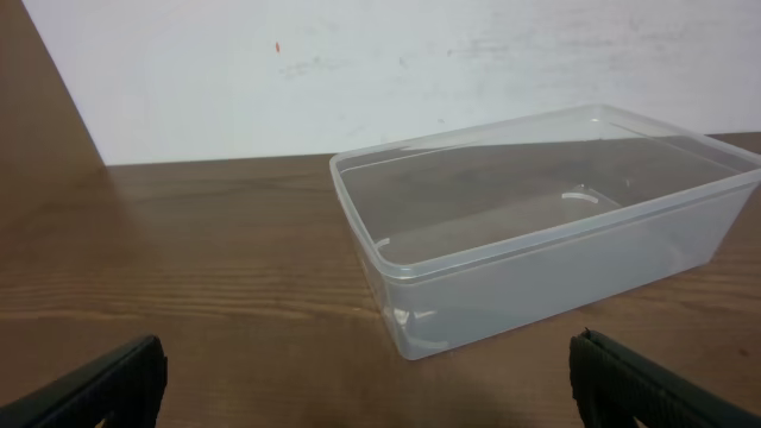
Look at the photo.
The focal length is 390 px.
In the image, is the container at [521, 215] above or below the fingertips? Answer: In the image, the container at [521, 215] is above the fingertips.
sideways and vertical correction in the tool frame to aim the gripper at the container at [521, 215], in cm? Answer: The gripper should go 15 cm to the right and 12 cm down.
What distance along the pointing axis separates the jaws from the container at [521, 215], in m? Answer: 0.31 m in the pointing direction.
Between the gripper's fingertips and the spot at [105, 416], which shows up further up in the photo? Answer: The gripper's fingertips are further up in the photo.
